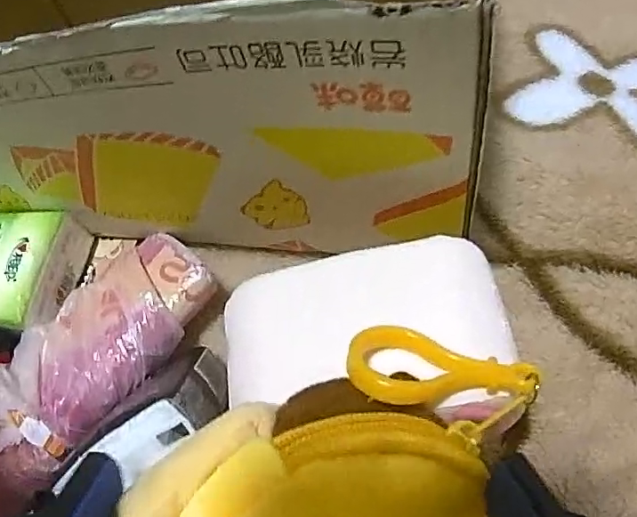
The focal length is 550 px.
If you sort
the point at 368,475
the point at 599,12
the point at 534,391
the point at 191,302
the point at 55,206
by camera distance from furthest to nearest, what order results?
the point at 599,12, the point at 55,206, the point at 191,302, the point at 534,391, the point at 368,475

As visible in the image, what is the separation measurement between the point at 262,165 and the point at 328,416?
0.09 metres

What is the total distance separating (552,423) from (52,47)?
0.19m

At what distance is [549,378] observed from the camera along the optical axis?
169mm

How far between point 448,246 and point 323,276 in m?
0.04

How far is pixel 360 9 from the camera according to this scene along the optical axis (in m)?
0.11

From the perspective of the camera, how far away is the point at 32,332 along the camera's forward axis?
0.616 feet

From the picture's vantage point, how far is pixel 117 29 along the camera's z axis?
0.12 meters

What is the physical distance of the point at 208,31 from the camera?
119 millimetres

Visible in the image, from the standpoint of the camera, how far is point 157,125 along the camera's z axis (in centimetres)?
15.5

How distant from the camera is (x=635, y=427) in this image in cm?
15.5

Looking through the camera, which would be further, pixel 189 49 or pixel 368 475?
pixel 189 49

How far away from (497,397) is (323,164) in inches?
3.21

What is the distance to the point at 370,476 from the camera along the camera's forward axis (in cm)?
9.9

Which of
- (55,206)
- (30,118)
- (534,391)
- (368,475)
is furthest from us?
(55,206)

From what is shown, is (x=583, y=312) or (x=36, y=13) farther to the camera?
(x=36, y=13)

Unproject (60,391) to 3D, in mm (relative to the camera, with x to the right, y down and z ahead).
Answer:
(-89, 44, 170)

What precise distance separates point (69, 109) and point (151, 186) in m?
0.04

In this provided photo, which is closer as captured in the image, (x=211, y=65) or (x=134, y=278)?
(x=211, y=65)

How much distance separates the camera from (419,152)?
147 mm

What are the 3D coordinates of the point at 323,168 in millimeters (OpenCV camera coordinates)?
(1, -27, 161)

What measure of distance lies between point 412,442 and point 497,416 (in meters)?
0.03

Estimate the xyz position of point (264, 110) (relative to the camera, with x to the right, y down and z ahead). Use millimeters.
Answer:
(-14, -39, 142)
